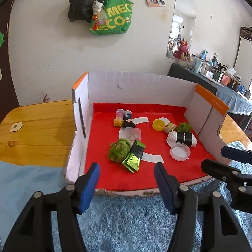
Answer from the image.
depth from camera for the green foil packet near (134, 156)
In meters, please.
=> Roughly 0.180 m
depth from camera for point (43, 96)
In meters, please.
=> Roughly 1.087 m
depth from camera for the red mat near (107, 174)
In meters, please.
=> Roughly 0.168 m
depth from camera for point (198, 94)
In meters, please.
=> Roughly 0.257 m
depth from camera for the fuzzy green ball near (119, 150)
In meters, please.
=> Roughly 0.176 m
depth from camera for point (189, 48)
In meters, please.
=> Roughly 0.989 m
